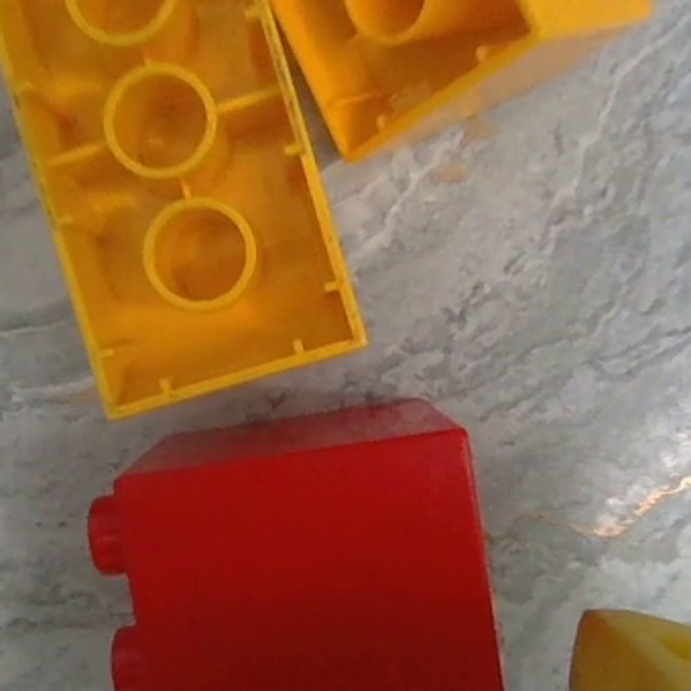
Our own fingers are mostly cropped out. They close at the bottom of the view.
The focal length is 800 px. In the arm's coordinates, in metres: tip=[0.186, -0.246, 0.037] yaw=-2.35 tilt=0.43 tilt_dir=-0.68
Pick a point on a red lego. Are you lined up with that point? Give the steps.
Red lego: pixel (307, 602)
Going straight down, the gripper lands at: (277, 658)
Error right in the image: about 0.004 m
Error up in the image: about 0.009 m
Image right, in the arm's axes = (cos(yaw), sin(yaw)) = (cos(-2.35), sin(-2.35)) = (-0.703, -0.711)
Image up, in the arm's axes = (-sin(yaw), cos(yaw)) = (0.711, -0.703)
Move = error right * image right + error up * image up = 0.004 * (-0.703, -0.711) + 0.009 * (0.711, -0.703) = (0.004, -0.009) m
New position = tip + move = (0.186, -0.246) + (0.004, -0.009) = (0.190, -0.255) m
Distance to move = sqrt(0.004^2 + (-0.009)^2) = 0.010 m
Lined up (within 0.02 m)? 0.010 < 0.02, so yes
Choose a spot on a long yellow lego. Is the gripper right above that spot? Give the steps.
Long yellow lego: pixel (165, 135)
Going straight down, the gripper lands at: (277, 658)
Error right in the image: about -0.014 m
Error up in the image: about 0.064 m
Image right, in the arm's axes = (cos(yaw), sin(yaw)) = (cos(-2.35), sin(-2.35)) = (-0.703, -0.711)
Image up, in the arm's axes = (-sin(yaw), cos(yaw)) = (0.711, -0.703)
Move = error right * image right + error up * image up = -0.014 * (-0.703, -0.711) + 0.064 * (0.711, -0.703) = (0.055, -0.035) m
New position = tip + move = (0.186, -0.246) + (0.055, -0.035) = (0.241, -0.281) m
Distance to move = sqrt(0.055^2 + (-0.035)^2) = 0.065 m
Lined up (within 0.02 m)? 0.065 >= 0.02, so no
